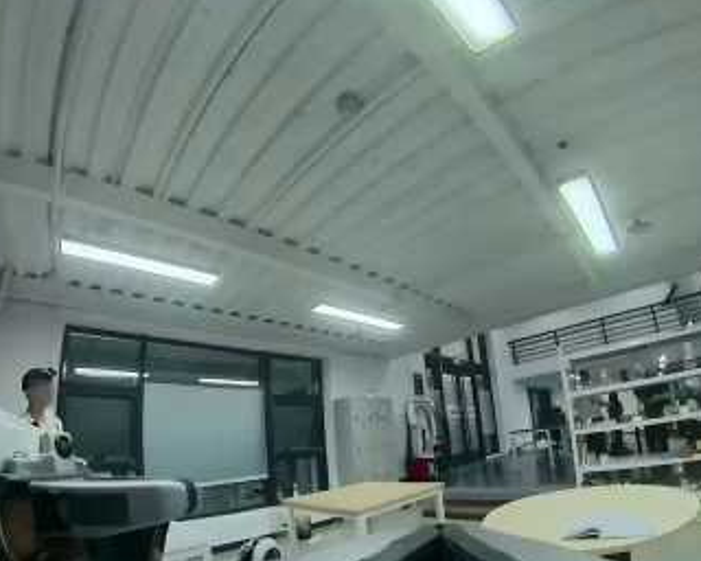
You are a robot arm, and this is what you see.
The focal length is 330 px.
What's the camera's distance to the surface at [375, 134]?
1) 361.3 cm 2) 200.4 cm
2) 200.4 cm
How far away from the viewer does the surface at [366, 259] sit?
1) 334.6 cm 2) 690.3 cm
1) 334.6 cm
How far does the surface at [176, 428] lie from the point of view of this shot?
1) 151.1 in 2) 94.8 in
1) 151.1 in
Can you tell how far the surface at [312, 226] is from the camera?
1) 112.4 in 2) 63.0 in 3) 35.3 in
1) 112.4 in
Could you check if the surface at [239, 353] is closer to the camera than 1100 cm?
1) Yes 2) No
1) Yes
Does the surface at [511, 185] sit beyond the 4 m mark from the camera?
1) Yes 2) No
2) No
